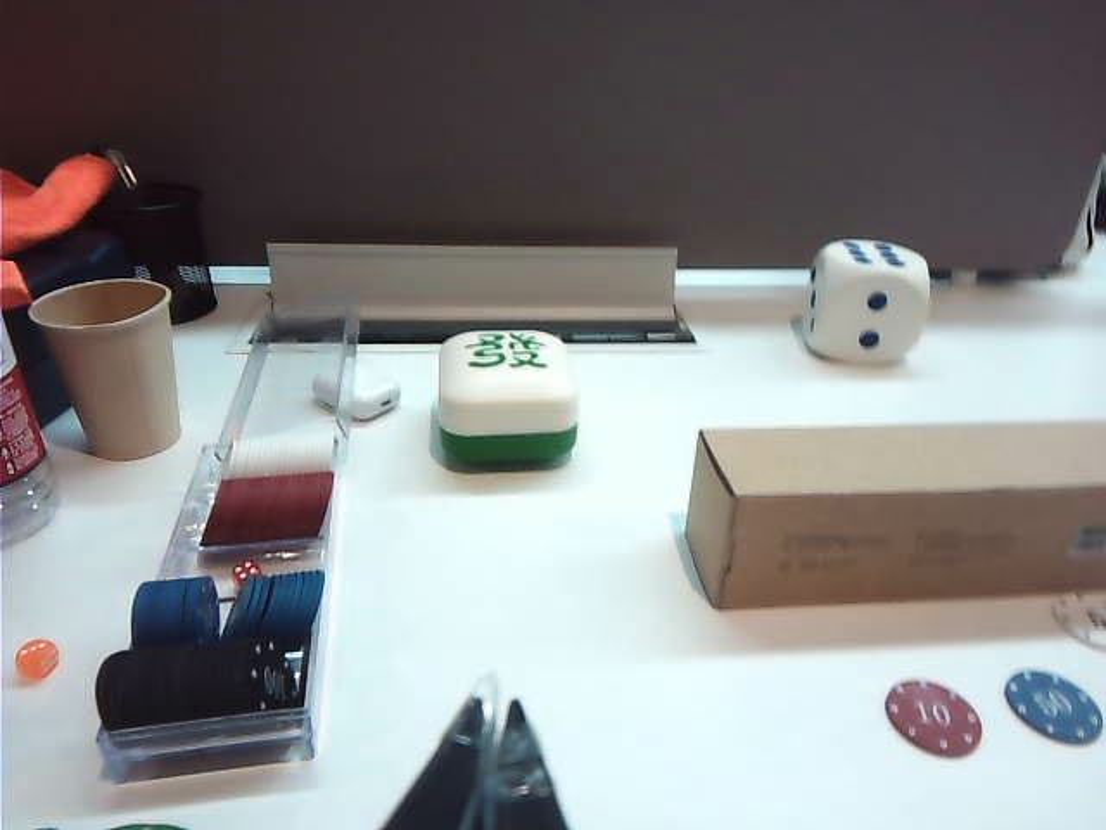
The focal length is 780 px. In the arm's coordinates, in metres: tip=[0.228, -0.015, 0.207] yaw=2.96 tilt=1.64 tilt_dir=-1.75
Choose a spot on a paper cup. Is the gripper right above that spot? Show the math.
Paper cup: pixel (108, 367)
Spot straight below the gripper: below the picture
Error right in the picture ≈ -0.255 m
Error up in the picture ≈ 0.347 m
Picture right, in the arm's axes = (cos(yaw), sin(yaw)) = (cos(2.96), sin(2.96)) = (-0.984, 0.181)
Picture up, in the arm's axes = (-sin(yaw), cos(yaw)) = (-0.181, -0.984)
Move = error right × picture right + error up × picture up = -0.255 × (-0.984, 0.181) + 0.347 × (-0.181, -0.984) = (0.188, -0.388) m
Target = tip + move = (0.228, -0.015) + (0.188, -0.388) = (0.416, -0.403) m
Distance to move = √(0.188² + (-0.388)²) = 0.431 m
Lined up (within 0.02 m)? 0.431 ≥ 0.02, so no
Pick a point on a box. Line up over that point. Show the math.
Box: pixel (899, 510)
Spot straight below the gripper: below the picture
Error right in the picture ≈ 0.166 m
Error up in the picture ≈ 0.254 m
Picture right, in the arm's axes = (cos(yaw), sin(yaw)) = (cos(2.96), sin(2.96)) = (-0.984, 0.181)
Picture up, in the arm's axes = (-sin(yaw), cos(yaw)) = (-0.181, -0.984)
Move = error right × picture right + error up × picture up = 0.166 × (-0.984, 0.181) + 0.254 × (-0.181, -0.984) = (-0.209, -0.220) m
Target = tip + move = (0.228, -0.015) + (-0.209, -0.220) = (0.019, -0.235) m
Distance to move = √((-0.209)² + (-0.220)²) = 0.303 m
Lined up already (within 0.02 m)? 0.303 ≥ 0.02, so no
